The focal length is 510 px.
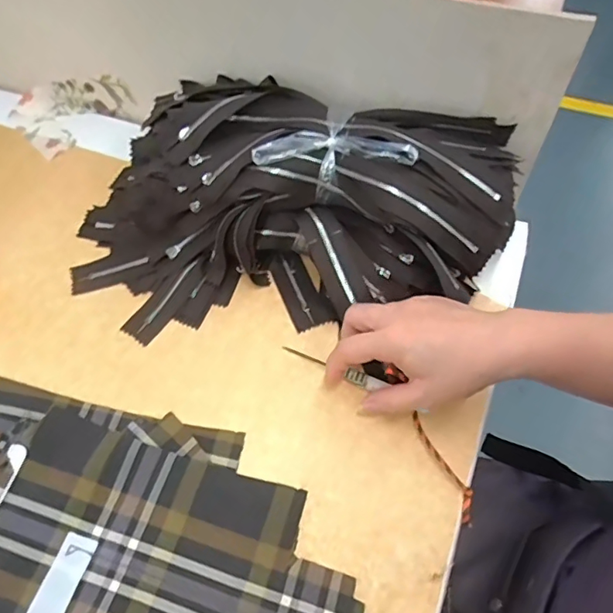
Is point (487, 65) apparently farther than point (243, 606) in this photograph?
Yes

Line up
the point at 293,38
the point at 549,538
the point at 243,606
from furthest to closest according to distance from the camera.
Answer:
the point at 293,38, the point at 549,538, the point at 243,606

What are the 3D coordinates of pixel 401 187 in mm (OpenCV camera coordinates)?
(74, -92, 397)

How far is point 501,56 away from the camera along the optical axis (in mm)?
379

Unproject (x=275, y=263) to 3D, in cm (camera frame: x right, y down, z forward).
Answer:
(-2.9, -4.0, 47.9)

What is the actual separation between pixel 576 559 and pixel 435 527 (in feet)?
0.307

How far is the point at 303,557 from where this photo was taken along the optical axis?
1.158ft

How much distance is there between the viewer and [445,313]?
1.191 ft

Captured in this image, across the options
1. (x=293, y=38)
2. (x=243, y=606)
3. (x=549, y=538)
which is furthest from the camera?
(x=293, y=38)

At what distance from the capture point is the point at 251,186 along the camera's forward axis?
0.422 meters

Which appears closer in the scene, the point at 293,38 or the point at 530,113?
the point at 530,113

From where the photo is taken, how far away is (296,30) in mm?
449

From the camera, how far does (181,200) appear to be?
432 millimetres

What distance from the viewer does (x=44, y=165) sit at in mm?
557

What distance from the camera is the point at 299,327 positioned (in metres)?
0.448

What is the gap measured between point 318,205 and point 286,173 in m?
0.042

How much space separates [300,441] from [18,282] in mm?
306

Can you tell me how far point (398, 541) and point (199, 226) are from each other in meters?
0.297

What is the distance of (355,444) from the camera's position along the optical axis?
1.294 ft

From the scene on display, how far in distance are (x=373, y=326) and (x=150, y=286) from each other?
0.703 feet

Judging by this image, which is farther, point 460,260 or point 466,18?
point 460,260

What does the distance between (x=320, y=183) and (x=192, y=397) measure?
204 mm

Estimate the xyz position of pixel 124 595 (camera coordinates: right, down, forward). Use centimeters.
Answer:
(-12.1, 19.3, 34.2)
